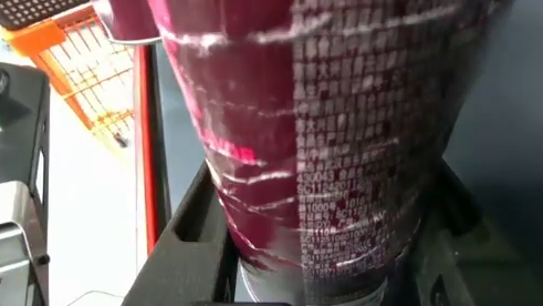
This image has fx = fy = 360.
Query: How far does the point at (473, 114) lie from the point of view of this shot?
1. 21.0 centimeters 2. 29.9 centimeters
Result: 1. 21.0 centimeters
Query: I need to know which is nearer the camera, the point at (514, 138) or the point at (16, 149).
1. the point at (514, 138) 2. the point at (16, 149)
Result: 1. the point at (514, 138)
Query: How far back from the lens is the point at (30, 101)?
1. 77.5 centimeters 2. 15.3 centimeters 3. 26.3 centimeters 4. 45.2 centimeters
Result: 4. 45.2 centimeters
